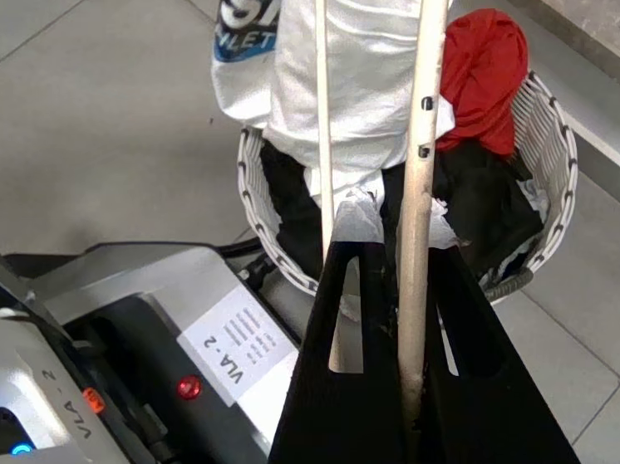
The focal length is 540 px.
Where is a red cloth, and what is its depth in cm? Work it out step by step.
Pixel: (486, 54)
Edge pixels: (478, 139), (490, 9)
Size in pixels = sqrt((490 - 478)**2 + (139 - 9)**2) = 131 px
Real size ~ 14.0 cm
Depth = focal length * real size / size in pixels = 540 * 14.0 / 131 = 57.7 cm
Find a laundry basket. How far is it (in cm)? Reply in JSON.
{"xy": [545, 141], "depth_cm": 62.5}
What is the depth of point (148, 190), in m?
0.956
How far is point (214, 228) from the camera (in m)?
0.930
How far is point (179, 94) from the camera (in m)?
1.011
